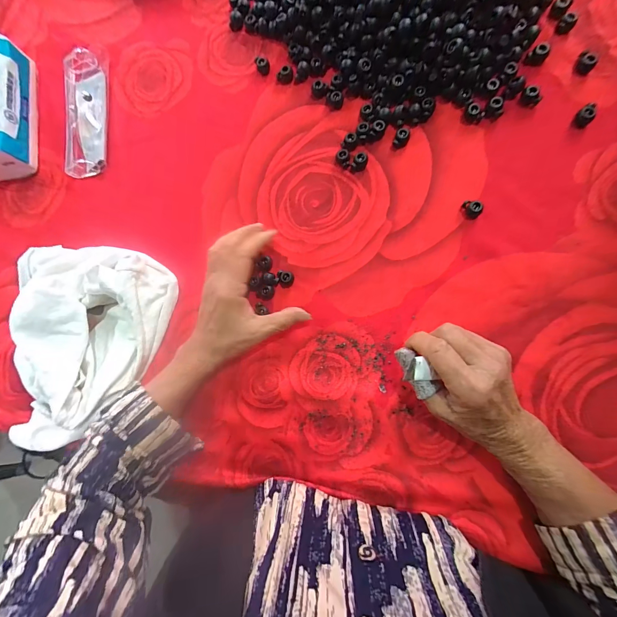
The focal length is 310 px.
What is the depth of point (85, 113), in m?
0.384
